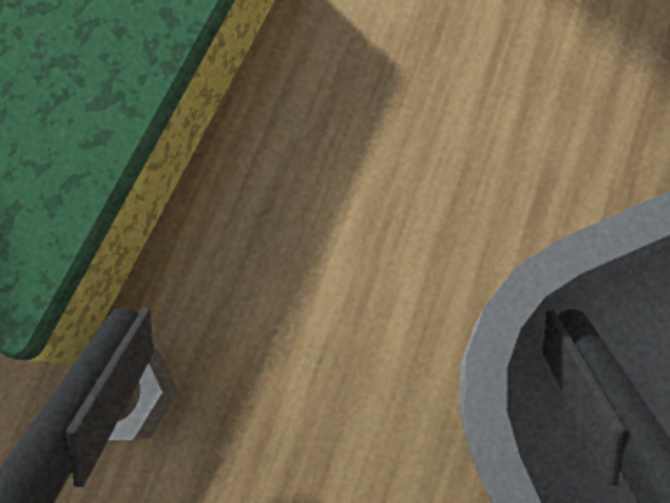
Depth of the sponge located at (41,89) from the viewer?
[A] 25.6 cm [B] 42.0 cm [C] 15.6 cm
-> [C]
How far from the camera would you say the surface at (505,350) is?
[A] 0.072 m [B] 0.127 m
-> [B]
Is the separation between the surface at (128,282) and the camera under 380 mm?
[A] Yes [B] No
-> [A]
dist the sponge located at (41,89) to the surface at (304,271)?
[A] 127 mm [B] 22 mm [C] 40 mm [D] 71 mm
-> [D]
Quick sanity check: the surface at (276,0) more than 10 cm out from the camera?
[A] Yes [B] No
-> [A]
